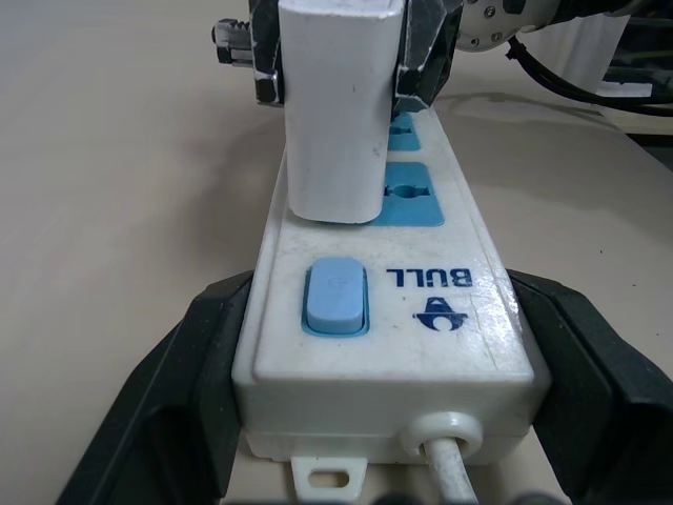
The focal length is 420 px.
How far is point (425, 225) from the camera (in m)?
0.105
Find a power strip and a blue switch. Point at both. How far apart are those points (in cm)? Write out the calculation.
Power strip: pixel (445, 362), depth ~ 7.6 cm
Blue switch: pixel (334, 310), depth ~ 8.0 cm
Gap in the image plane ~ 2.2 cm
Depth gap = 8.0 - 7.6 = 0.4 cm
Distance = sqrt(gap in the image plane**2 + depth gap**2) = sqrt(2.2**2 + 0.4**2) = 2.2 cm
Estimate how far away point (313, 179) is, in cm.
9.2
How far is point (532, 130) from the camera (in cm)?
23.4
